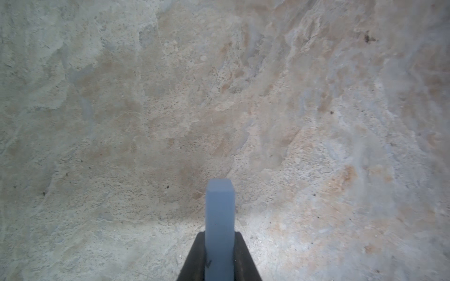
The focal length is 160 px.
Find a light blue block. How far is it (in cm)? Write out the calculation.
Location: (216, 224)
Endpoints: (205, 229), (234, 230)
Size in pixels = √((234 − 205)² + (230 − 229)²) = 29 px
Physical size ≈ 1.4 cm
Depth = focal length × physical size ÷ size in pixels = 160 × 1.4 ÷ 29 = 7.7 cm
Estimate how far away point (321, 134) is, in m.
0.14
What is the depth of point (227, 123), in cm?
14.0
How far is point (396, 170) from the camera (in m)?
0.14
